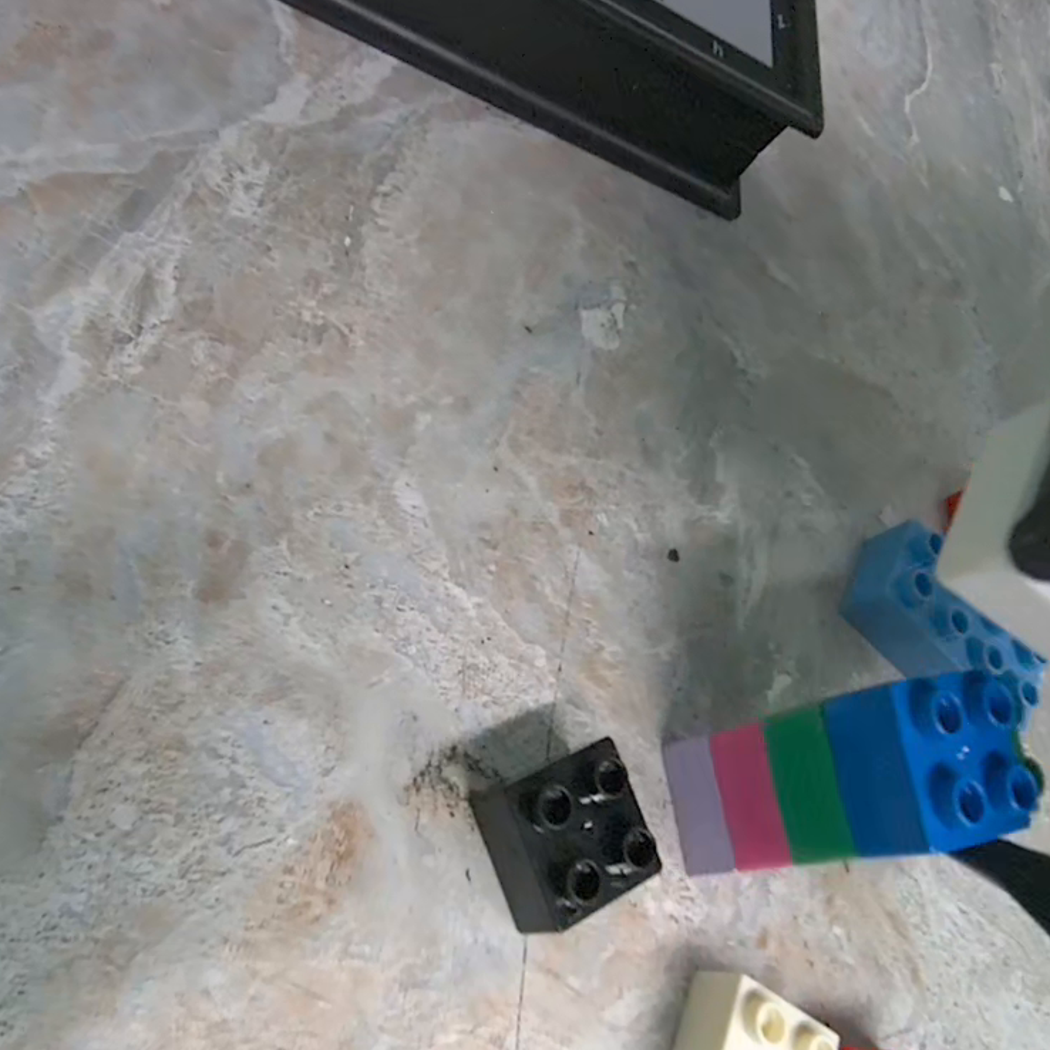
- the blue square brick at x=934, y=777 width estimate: 4 centimeters
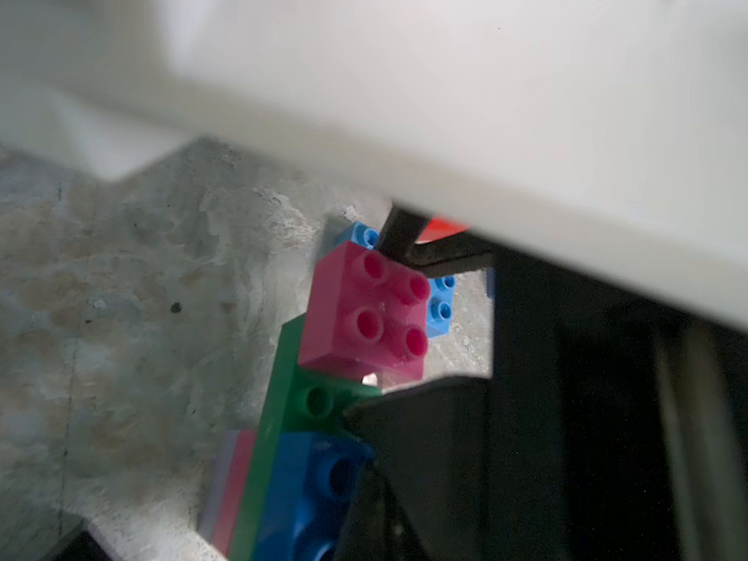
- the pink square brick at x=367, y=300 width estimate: 3 centimeters
